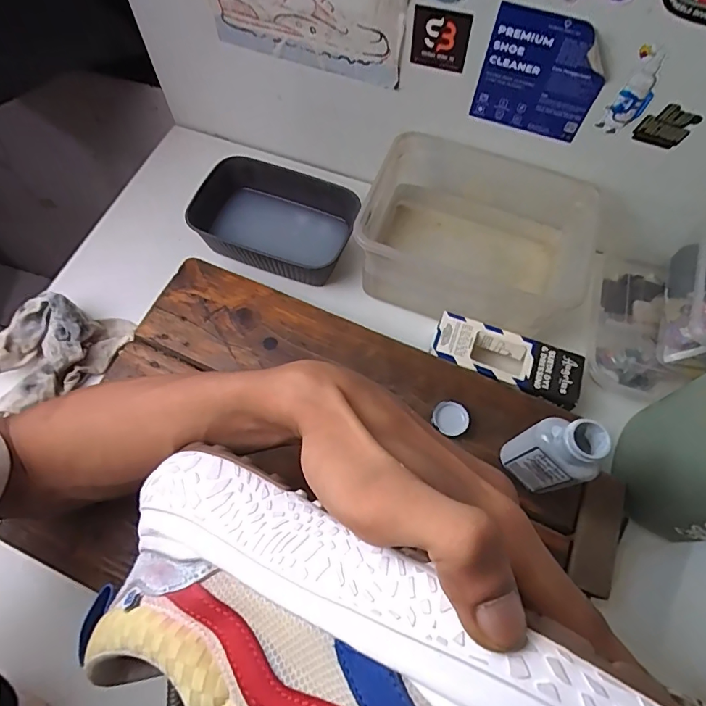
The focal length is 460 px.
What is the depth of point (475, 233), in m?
0.425
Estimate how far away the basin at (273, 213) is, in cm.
51.1
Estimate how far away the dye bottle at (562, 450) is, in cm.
33.4
